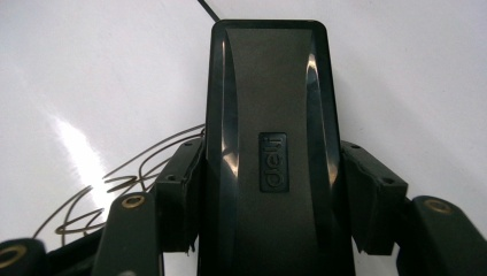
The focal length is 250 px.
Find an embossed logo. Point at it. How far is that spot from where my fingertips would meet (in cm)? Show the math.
Where the fingertips would meet: at (262, 157), depth ≈ 11.2 cm
Embossed logo: at (272, 140), depth ≈ 8.1 cm
Forward = object depth − fingertip depth = 8.1 − 11.2 = -3.1 cm
Right of the fingertips ≈ 0.1 cm
Down from the fingertips ≈ -0.8 cm
Straight-line distance = √(forward² + right² + down²) = √((-3.1)² + 0.1² + (-0.8)²) = 3.2 cm
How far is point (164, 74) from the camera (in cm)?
13.5
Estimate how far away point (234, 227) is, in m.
0.074
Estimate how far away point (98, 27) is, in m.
0.146
